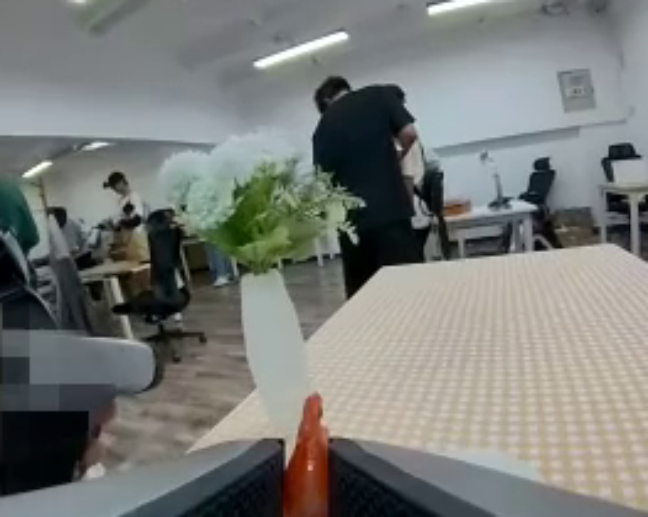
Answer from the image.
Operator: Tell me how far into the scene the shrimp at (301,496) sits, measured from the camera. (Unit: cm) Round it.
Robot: 10cm or so.
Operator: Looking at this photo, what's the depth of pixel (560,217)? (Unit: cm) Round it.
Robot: It's 434cm away.
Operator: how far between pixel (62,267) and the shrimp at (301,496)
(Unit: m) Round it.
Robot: Around 3.20m, point to point.
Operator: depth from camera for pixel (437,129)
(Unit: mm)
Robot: About 4781mm.
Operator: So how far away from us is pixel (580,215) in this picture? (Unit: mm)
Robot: Approximately 4238mm.
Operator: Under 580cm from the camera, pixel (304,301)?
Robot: yes
